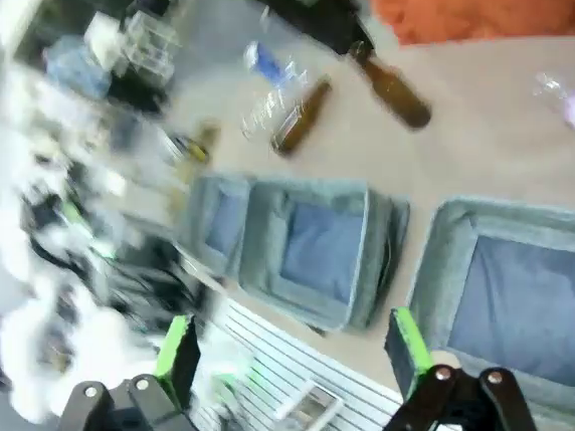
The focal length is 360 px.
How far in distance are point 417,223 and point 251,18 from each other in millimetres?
3042

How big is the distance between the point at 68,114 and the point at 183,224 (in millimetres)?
3685

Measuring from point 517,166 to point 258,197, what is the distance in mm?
470

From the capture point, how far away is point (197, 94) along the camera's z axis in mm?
3250

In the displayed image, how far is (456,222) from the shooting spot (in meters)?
0.464

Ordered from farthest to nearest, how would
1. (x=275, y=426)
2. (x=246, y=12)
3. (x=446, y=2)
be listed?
(x=246, y=12), (x=275, y=426), (x=446, y=2)

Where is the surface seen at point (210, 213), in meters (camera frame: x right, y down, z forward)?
(-0.213, -0.006, 0.991)

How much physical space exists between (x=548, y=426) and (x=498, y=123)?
43.4 centimetres

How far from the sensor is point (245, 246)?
2.328 feet

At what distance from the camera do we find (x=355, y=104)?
707 mm

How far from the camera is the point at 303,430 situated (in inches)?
25.67

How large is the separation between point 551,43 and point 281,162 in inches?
24.30

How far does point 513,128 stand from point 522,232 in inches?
6.39

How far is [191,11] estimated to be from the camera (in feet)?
14.594

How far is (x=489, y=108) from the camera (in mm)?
491

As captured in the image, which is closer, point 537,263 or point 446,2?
point 537,263

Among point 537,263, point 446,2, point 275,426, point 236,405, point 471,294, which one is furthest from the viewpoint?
point 236,405

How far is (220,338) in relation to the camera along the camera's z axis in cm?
101.9

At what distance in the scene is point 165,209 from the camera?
2.934 meters

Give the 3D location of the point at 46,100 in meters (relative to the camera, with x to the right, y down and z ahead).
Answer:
(-2.844, -1.359, 3.472)

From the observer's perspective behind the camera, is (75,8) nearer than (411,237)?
No

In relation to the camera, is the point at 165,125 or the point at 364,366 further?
the point at 165,125

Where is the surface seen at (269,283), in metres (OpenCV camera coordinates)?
(-0.035, 0.138, 0.722)
